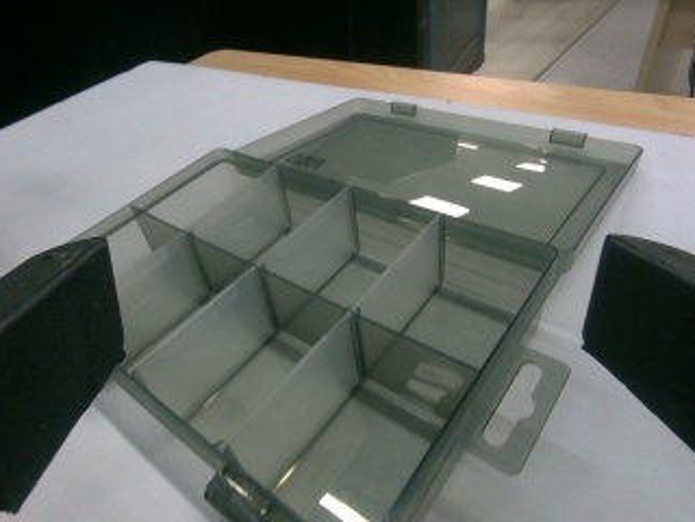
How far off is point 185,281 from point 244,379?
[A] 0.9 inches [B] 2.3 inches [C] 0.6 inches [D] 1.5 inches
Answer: B
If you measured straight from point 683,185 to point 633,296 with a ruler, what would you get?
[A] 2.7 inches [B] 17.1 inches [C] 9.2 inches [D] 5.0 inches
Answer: C
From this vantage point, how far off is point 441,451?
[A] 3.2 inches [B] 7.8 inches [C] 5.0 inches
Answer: C
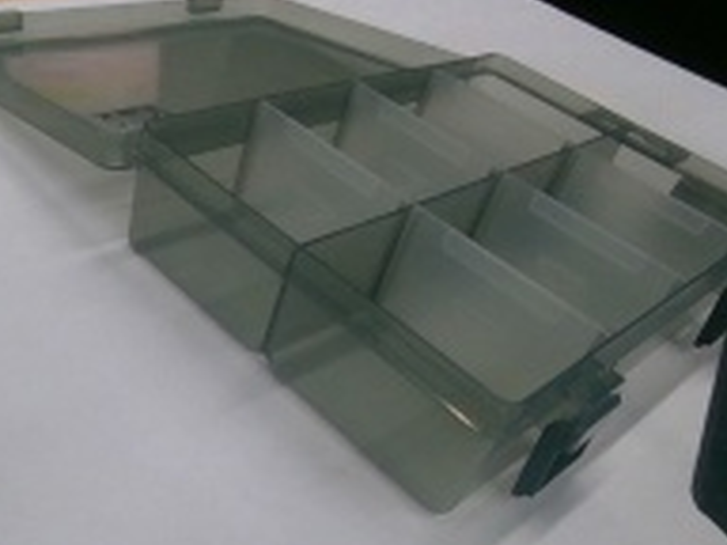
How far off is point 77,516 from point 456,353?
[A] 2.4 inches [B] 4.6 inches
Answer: B
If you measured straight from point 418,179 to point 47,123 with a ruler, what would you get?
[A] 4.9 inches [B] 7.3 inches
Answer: A
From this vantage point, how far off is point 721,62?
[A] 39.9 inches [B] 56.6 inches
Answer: A
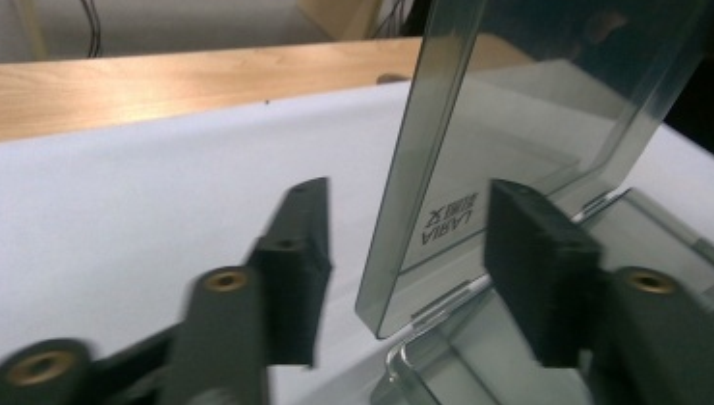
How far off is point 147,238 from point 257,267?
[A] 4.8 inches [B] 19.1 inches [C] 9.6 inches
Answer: A
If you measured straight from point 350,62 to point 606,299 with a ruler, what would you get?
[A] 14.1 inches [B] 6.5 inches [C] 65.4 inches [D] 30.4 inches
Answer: A
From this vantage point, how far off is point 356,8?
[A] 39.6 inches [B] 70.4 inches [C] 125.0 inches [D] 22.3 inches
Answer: B
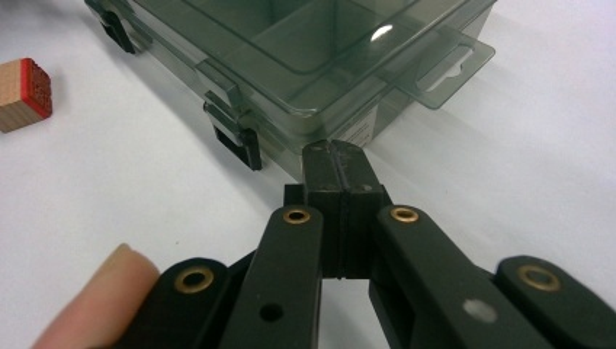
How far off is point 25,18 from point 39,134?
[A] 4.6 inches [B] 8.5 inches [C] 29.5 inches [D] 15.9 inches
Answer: A
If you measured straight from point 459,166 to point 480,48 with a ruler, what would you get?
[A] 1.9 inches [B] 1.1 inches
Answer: A
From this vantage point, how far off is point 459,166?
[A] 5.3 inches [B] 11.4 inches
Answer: A
